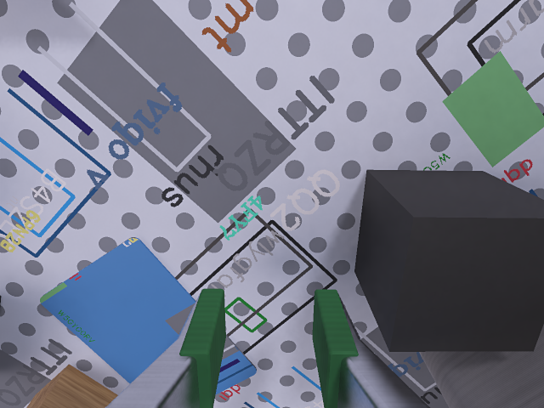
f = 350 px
(1) camera to the surface at x=380, y=144 longer than camera to the cube seen at x=451, y=261? (Y/N)
Solution: Y
(2) What's the depth to the card seen at x=133, y=313? Use mm.
Solution: approximately 149 millimetres
(3) Looking at this photo, what's the depth of the surface at x=323, y=80? Use mm.
Solution: approximately 116 millimetres
(4) distance from camera to the surface at x=314, y=20? Use mm.
Solution: approximately 110 millimetres
(5) How do the surface at x=288, y=370 and the surface at x=76, y=118 compare, which is closer to the camera?
Solution: the surface at x=76, y=118
